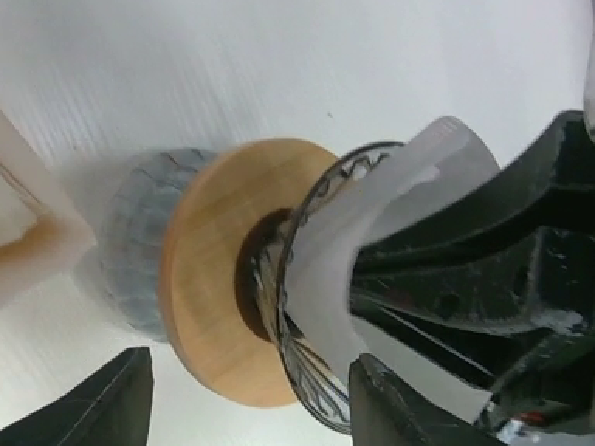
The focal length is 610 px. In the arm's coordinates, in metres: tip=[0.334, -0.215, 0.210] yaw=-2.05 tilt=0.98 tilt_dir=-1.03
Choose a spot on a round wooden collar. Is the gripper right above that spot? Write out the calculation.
Round wooden collar: pixel (261, 180)
Going straight down, the gripper lands at: (18, 304)
Offset right in the image ≈ 0.068 m
Offset up in the image ≈ 0.055 m
Image right, in the arm's axes = (cos(yaw), sin(yaw)) = (cos(-2.05), sin(-2.05)) = (-0.461, -0.887)
Image up, in the arm's axes = (-sin(yaw), cos(yaw)) = (0.887, -0.461)
Move = offset right × image right + offset up × image up = 0.068 × (-0.461, -0.887) + 0.055 × (0.887, -0.461) = (0.017, -0.086) m
Goal = tip + move = (0.334, -0.215) + (0.017, -0.086) = (0.351, -0.301) m
Length of the move = √(0.017² + (-0.086)²) = 0.088 m
Lined up (within 0.02 m)? 0.088 ≥ 0.02, so no
